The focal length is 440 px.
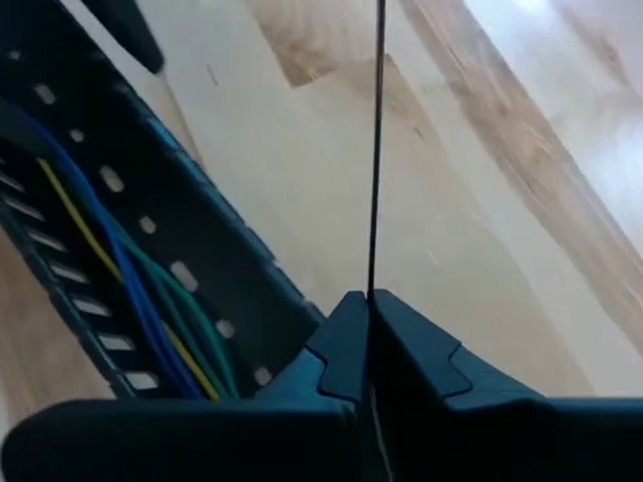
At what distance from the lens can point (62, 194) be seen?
0.161 metres

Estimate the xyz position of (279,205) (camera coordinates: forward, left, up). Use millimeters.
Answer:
(168, 16, 14)

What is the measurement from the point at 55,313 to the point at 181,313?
4.7 cm

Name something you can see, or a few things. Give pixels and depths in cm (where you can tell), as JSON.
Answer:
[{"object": "thin black zip tie", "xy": [378, 147]}, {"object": "slotted trough", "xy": [74, 201], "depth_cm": 16.1}]

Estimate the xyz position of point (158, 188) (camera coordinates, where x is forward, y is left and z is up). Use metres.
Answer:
(0.162, 0.060, 0.019)

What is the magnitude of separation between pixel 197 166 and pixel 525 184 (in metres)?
0.129

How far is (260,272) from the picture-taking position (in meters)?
0.154

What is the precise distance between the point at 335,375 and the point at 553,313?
124 millimetres

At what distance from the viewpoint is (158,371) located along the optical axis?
0.145 m

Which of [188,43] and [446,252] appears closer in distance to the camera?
[446,252]

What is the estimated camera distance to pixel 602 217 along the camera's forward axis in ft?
0.542

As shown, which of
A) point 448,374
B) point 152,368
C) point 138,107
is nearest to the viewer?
point 448,374

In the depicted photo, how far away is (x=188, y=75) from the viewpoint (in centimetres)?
18.5

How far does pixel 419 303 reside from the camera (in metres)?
0.157

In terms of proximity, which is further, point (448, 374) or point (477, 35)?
point (477, 35)

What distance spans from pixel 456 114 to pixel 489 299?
0.254ft

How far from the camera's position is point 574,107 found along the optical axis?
179 mm

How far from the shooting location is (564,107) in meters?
0.179
